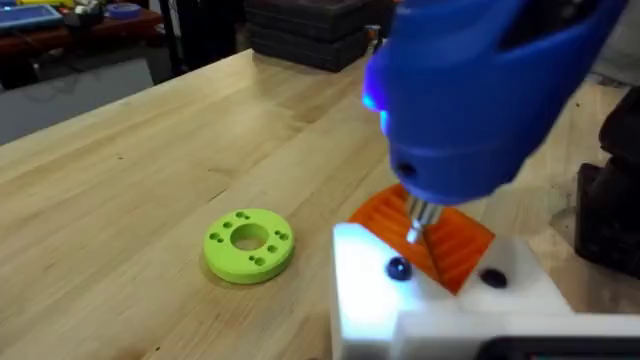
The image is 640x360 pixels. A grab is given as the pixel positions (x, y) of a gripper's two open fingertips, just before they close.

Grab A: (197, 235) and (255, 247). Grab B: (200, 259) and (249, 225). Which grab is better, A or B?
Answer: A

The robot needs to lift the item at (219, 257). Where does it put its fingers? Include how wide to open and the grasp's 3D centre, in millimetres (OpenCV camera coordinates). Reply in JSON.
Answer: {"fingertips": [[252, 248], [302, 242]], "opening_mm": 52, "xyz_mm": [-41, 64, 379]}

